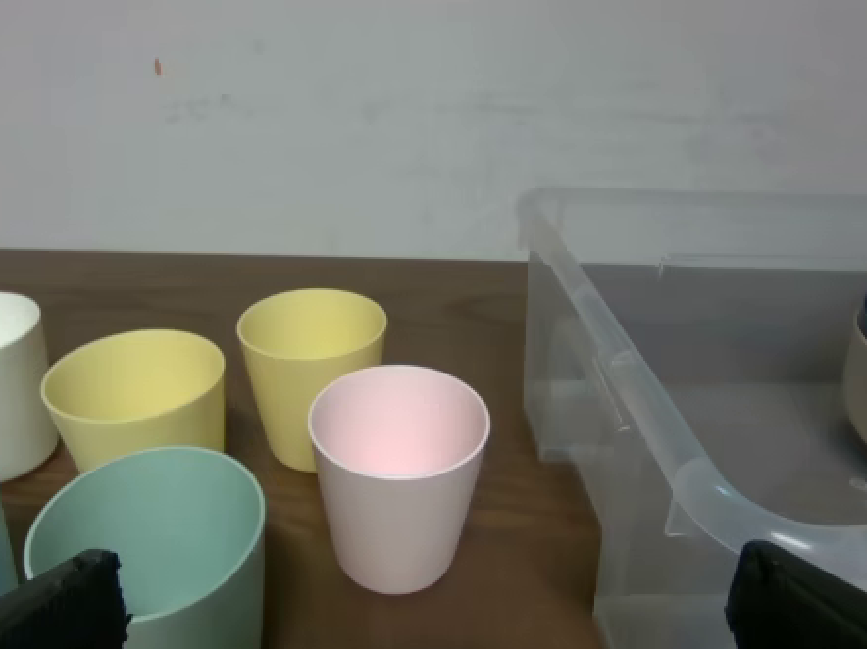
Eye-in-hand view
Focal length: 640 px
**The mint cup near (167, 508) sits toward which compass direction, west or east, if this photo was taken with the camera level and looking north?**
West.

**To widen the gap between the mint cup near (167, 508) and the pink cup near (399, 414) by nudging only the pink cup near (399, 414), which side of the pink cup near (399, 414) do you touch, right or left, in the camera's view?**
Left.

